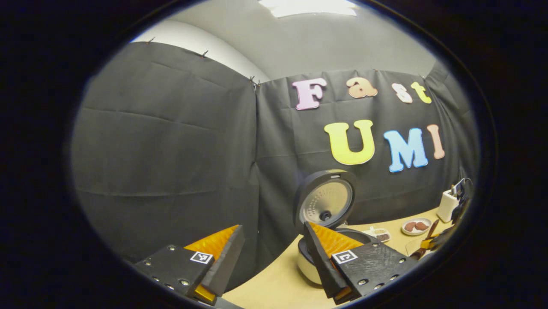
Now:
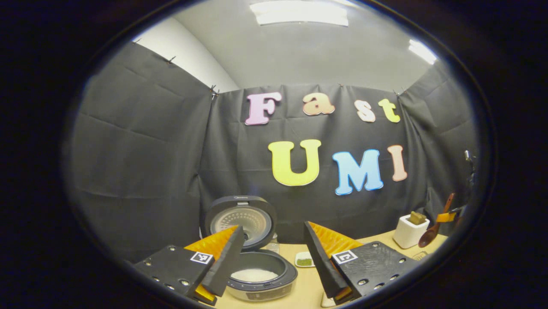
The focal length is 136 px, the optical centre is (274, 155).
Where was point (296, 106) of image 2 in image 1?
[341, 90]
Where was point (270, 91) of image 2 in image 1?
[314, 78]
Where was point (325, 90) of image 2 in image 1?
[364, 75]
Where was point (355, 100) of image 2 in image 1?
[391, 83]
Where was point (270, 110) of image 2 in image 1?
[319, 95]
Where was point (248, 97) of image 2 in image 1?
[293, 84]
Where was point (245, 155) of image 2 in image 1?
[303, 139]
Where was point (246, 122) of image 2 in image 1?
[298, 107]
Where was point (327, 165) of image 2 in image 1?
[379, 144]
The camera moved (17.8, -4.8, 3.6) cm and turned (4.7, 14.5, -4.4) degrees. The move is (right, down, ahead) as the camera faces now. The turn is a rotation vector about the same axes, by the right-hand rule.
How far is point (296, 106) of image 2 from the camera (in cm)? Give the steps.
Match in image 1: (341, 90)
Lens distortion: too large to triangulate
Estimated depth: about 107.4 cm
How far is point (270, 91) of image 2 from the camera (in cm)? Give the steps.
Match in image 1: (314, 78)
Lens distortion: too large to triangulate
Estimated depth: about 117.2 cm
